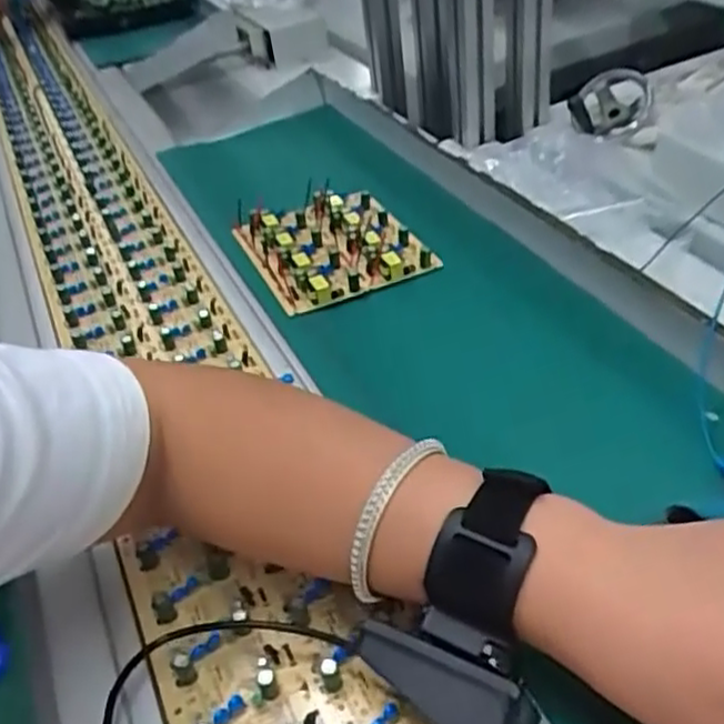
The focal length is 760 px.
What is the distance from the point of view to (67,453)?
0.954ft

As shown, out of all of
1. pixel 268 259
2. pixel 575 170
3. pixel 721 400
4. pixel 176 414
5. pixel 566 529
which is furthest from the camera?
pixel 575 170

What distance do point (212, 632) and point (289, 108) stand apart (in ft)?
2.255

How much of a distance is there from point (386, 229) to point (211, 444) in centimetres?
31.6

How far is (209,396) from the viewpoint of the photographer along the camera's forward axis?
1.096 feet

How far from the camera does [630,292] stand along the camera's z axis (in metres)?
0.473

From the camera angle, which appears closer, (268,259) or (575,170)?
(268,259)

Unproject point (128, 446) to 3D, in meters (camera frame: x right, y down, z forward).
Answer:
(-0.093, 0.034, 0.302)

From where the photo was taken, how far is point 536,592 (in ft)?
0.852

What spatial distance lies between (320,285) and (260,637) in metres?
0.256

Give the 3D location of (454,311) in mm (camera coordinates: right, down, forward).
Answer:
(70, -38, 572)

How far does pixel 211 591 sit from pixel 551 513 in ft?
0.603

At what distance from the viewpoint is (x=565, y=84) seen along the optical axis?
1.181 m

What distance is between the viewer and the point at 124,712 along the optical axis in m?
0.323

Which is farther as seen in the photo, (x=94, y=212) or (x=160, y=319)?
(x=94, y=212)

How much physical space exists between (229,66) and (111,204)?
100.8 cm

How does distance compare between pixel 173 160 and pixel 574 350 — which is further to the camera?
pixel 173 160

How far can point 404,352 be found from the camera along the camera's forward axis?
581 millimetres

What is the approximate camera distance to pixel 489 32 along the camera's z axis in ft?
2.883

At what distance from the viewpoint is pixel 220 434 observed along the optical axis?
12.95 inches

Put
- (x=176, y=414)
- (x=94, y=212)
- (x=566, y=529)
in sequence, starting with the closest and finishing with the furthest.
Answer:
1. (x=566, y=529)
2. (x=176, y=414)
3. (x=94, y=212)

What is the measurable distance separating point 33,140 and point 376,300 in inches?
22.29

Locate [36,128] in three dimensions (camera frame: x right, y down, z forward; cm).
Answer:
(-40.2, -28.8, 93.4)
